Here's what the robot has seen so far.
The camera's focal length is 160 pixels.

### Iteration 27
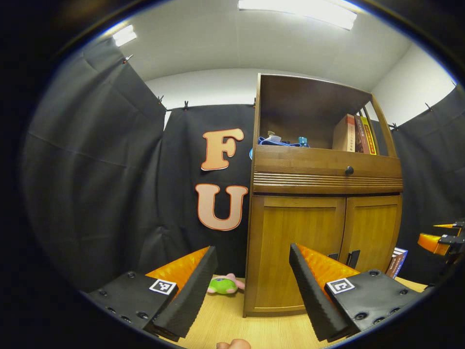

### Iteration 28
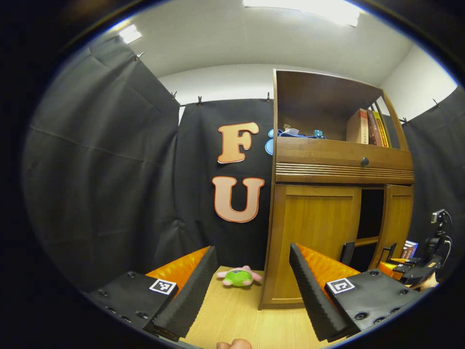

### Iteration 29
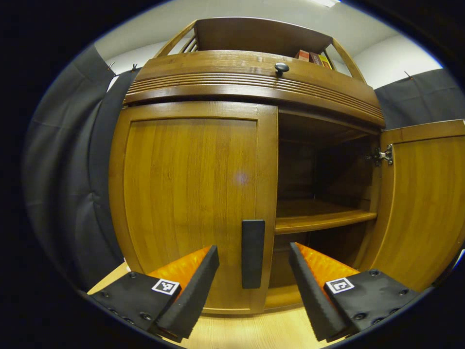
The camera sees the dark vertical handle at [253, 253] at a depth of 21.9 cm.
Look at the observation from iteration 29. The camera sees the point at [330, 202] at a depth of 43.6 cm.
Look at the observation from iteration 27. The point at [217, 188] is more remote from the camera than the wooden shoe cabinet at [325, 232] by 57.5 cm.
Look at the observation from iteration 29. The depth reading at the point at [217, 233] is 22.8 cm.
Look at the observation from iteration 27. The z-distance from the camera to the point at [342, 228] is 36.6 cm.
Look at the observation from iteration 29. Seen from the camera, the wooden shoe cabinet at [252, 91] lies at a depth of 22.1 cm.
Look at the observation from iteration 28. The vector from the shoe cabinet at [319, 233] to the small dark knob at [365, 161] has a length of 29.9 cm.
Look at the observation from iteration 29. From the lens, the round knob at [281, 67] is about 21.6 cm away.
